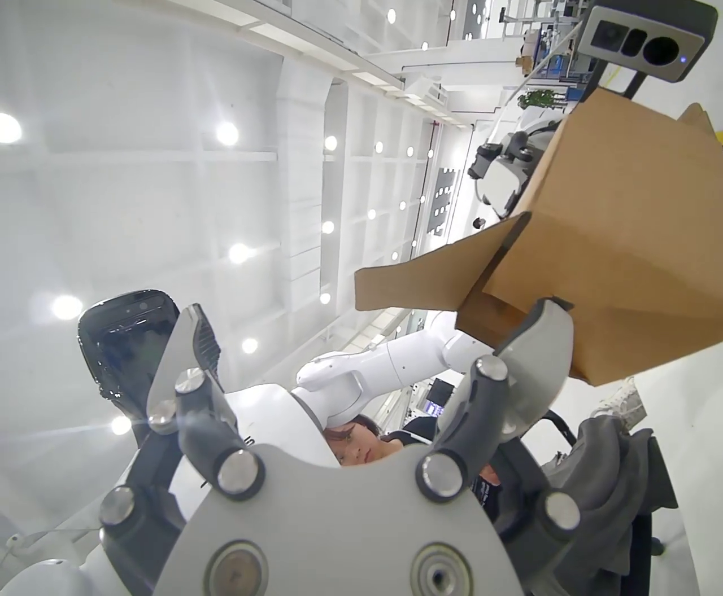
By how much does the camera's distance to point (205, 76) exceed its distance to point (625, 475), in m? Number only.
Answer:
2.41
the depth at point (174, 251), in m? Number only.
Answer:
3.13
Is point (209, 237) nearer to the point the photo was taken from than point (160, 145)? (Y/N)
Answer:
N
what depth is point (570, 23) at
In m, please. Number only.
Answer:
2.32
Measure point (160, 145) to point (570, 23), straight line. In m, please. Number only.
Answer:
4.29
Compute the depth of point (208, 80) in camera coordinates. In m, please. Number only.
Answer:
2.85
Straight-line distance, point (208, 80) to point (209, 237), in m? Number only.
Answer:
1.75
